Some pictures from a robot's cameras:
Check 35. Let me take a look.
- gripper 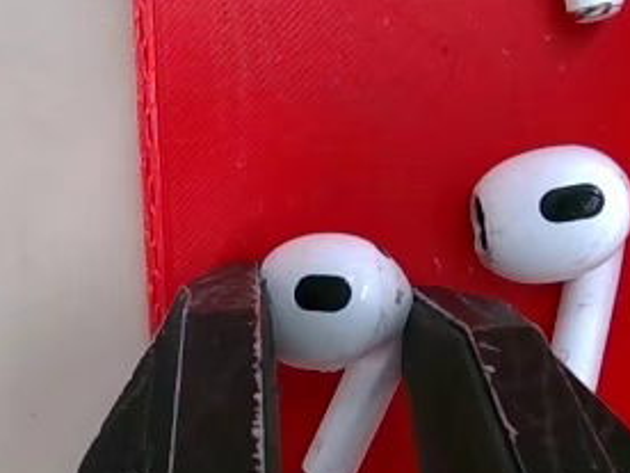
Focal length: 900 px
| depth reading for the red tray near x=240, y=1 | 4 inches |
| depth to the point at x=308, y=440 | 5 inches |
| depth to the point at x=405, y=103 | 4 inches |
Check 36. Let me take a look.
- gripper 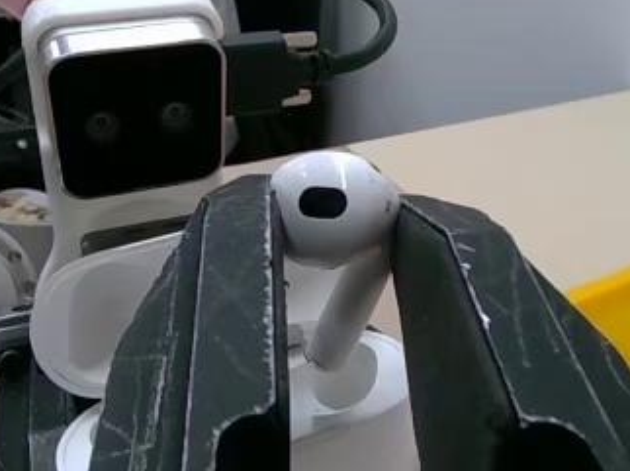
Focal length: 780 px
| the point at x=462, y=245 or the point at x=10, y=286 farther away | the point at x=10, y=286 |
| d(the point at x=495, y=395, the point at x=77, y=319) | 5 inches |
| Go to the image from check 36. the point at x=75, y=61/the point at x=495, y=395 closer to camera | the point at x=495, y=395 |
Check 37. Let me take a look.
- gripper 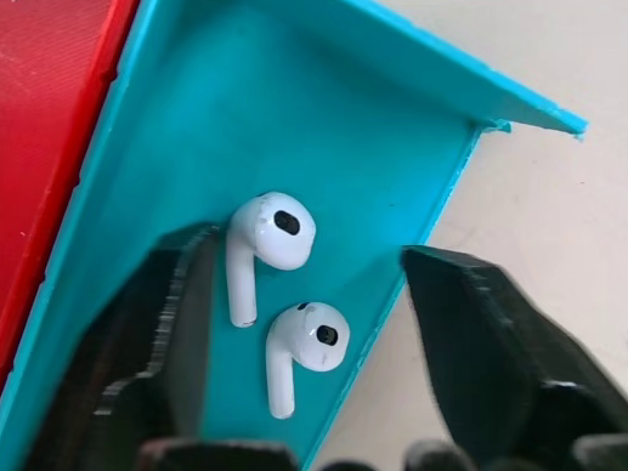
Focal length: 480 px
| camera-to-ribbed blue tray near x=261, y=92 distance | 4 inches |
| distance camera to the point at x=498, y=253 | 5 inches |
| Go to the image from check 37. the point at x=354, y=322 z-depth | 5 inches |
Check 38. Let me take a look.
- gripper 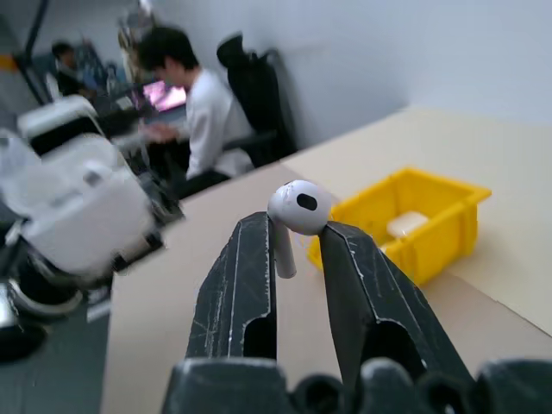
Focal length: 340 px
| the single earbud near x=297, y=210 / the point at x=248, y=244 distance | 1 inch |
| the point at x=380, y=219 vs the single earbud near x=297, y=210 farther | the point at x=380, y=219 |
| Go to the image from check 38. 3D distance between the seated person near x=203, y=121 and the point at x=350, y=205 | 39 inches |
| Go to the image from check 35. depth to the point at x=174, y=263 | 4 inches |
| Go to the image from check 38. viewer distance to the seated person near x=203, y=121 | 51 inches |
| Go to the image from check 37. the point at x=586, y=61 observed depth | 5 inches |
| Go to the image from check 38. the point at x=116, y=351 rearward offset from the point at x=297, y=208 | 12 inches |
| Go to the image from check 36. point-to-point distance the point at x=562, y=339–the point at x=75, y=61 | 5 inches |
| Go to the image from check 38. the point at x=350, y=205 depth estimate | 16 inches |
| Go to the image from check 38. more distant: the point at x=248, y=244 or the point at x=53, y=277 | the point at x=53, y=277 |
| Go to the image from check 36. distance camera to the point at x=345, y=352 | 5 inches |
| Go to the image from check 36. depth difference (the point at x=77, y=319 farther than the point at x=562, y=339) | 4 inches |
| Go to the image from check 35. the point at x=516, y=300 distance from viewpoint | 5 inches |
